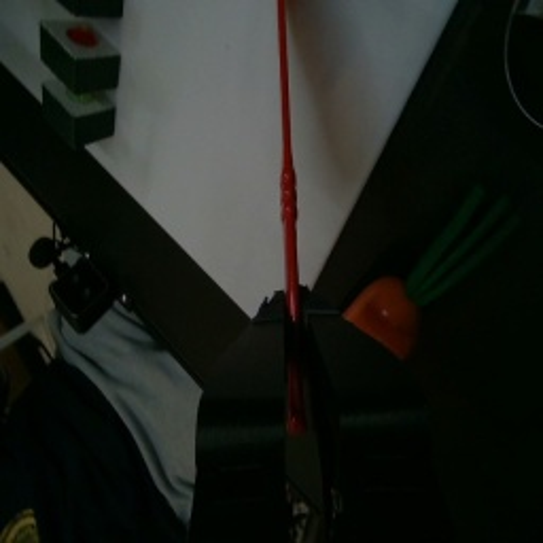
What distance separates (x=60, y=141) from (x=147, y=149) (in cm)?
13.2

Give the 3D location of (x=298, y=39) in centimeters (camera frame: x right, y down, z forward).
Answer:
(1.3, -9.6, 18.1)

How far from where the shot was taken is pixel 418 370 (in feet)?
0.683

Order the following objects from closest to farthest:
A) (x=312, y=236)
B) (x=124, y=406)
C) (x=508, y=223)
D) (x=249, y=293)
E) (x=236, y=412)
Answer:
(x=236, y=412) < (x=508, y=223) < (x=312, y=236) < (x=249, y=293) < (x=124, y=406)

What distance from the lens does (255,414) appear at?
0.072 metres

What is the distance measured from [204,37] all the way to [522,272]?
20.8cm

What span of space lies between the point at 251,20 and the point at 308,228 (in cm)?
9.8

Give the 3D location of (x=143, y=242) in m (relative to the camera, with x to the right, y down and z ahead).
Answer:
(-0.125, -0.021, 0.316)

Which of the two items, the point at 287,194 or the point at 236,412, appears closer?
the point at 236,412

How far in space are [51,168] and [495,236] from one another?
1.349 feet

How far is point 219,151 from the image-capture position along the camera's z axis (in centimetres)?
23.5

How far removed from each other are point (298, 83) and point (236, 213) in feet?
0.275

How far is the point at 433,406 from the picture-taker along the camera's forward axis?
211mm

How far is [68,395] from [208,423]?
23.21 inches

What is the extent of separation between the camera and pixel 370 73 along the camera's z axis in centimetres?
16.9

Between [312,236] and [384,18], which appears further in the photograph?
[312,236]

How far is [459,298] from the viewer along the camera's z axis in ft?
0.596

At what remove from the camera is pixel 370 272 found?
0.205 metres

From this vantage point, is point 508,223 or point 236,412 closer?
point 236,412

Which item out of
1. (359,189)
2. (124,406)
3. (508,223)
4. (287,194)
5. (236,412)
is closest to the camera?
(236,412)

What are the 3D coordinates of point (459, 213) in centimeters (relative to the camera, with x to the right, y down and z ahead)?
(9.1, -2.2, 16.1)

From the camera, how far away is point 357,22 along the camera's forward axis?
16.4 centimetres

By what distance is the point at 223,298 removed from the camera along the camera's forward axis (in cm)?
28.1
